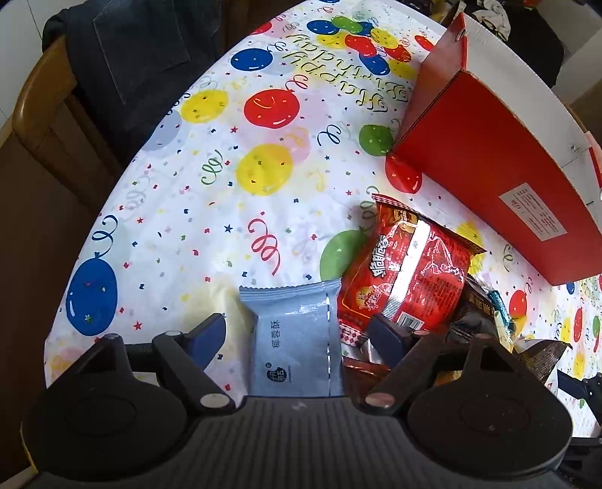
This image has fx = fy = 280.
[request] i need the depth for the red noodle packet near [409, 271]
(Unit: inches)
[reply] 6.8 inches or so.
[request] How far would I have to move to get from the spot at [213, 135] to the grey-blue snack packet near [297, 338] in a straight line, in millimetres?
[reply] About 164 millimetres.
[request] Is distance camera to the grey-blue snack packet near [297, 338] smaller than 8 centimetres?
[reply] no
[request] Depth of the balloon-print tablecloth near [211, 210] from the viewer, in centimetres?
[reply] About 18.7 centimetres from the camera.
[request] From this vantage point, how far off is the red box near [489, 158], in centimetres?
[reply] About 17.6 centimetres from the camera.
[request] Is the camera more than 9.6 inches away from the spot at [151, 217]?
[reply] no
